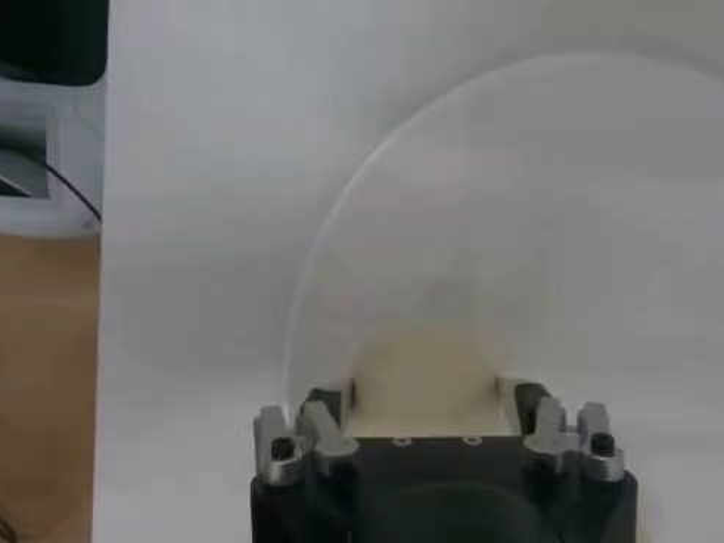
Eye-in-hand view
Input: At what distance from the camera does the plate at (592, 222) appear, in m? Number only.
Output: 0.237
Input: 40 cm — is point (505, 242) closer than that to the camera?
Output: yes
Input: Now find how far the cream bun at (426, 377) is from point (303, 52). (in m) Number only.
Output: 0.170
